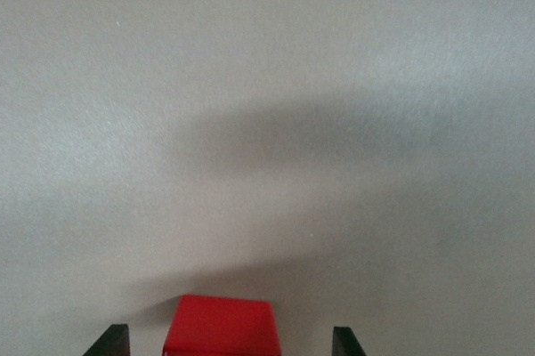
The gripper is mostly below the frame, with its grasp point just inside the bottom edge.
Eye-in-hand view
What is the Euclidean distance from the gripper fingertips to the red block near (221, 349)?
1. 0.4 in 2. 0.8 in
2

